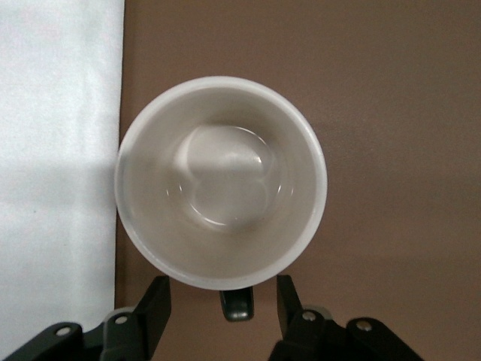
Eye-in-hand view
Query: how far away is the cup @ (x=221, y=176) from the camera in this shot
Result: Roughly 21 centimeters.
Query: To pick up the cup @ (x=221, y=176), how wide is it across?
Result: 9 centimeters, roughly.
